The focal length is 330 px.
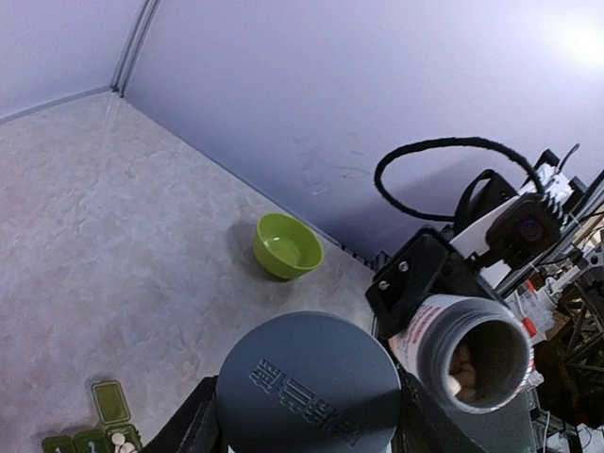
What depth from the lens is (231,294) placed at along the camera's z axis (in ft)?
1.402

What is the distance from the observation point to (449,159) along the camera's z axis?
1.981 feet

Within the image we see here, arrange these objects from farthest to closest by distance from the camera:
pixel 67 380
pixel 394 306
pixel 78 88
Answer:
1. pixel 78 88
2. pixel 67 380
3. pixel 394 306

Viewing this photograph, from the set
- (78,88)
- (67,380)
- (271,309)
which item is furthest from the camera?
(78,88)

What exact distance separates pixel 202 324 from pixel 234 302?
0.061 meters

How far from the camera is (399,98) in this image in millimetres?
576

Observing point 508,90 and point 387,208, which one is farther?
point 387,208

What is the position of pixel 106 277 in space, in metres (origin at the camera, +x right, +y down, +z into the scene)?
(-0.227, 0.059, 0.337)

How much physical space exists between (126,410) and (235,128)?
580 millimetres

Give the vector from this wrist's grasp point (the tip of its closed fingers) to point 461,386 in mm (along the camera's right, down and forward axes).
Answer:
(75, 26, 41)

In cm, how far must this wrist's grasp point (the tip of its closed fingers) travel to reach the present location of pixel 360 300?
49.0

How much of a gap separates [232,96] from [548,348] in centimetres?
341.4

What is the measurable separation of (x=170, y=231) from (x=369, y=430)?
42.4cm

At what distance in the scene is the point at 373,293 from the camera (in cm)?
22.6

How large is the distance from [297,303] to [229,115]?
0.423 meters

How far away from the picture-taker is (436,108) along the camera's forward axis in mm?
567

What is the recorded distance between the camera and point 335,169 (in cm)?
67.3

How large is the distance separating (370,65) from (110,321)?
0.576m

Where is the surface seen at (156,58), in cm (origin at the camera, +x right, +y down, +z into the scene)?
(-33.3, -38.3, 64.0)

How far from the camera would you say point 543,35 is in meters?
0.438

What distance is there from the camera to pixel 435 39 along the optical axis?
1.659 ft

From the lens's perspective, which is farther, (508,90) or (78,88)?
(78,88)

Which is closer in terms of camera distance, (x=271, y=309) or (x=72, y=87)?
(x=271, y=309)

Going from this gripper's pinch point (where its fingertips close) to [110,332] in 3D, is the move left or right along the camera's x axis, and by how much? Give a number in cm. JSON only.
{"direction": "left", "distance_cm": 20.1}

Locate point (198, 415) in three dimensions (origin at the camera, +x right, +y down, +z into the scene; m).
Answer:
(-0.026, 0.047, 0.071)

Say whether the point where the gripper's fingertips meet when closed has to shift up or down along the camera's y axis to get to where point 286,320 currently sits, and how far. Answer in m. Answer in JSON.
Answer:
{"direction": "up", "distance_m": 0.026}

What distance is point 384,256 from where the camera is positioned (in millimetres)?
734
